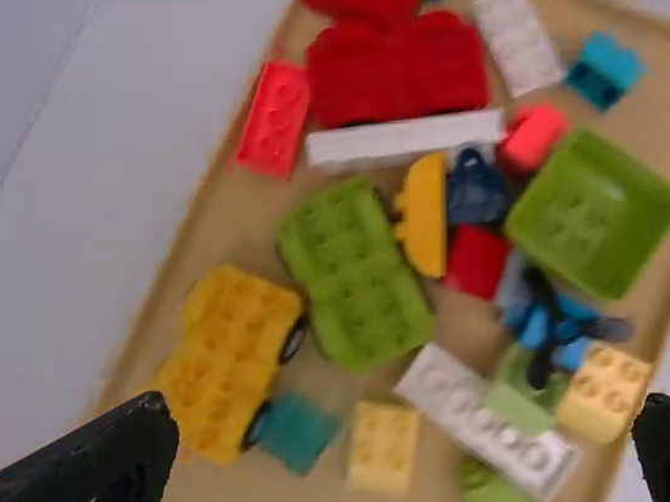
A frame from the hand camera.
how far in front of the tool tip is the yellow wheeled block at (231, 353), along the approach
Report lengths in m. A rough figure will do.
0.13 m.
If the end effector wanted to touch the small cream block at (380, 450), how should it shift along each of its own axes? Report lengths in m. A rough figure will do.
Left 0.01 m, down 0.13 m and forward 0.11 m.
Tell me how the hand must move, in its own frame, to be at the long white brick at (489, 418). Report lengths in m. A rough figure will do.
Right 0.05 m, down 0.12 m and forward 0.12 m.
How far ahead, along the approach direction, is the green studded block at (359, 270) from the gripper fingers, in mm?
155 mm.
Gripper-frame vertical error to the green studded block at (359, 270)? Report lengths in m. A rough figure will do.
Down 0.05 m.
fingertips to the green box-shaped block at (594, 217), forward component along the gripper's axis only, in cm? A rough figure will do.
16 cm.
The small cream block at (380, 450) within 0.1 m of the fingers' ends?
No.
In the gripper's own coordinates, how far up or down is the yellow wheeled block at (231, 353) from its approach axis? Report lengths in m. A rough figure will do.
Down 0.09 m.
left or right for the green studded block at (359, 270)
Left.
